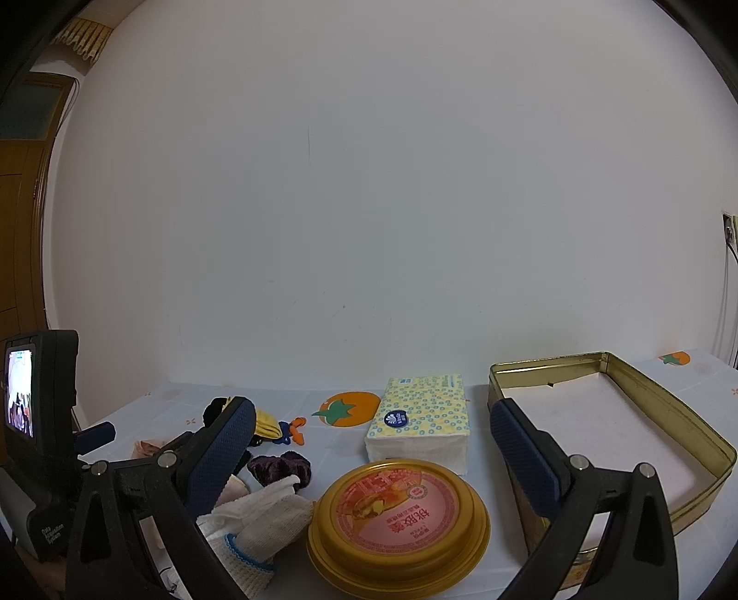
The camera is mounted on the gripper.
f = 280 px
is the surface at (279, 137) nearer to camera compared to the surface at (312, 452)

Nope.

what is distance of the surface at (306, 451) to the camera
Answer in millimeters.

310 millimeters.

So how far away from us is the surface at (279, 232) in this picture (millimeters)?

407 millimeters.

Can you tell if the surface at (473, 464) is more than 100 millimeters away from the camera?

Yep.

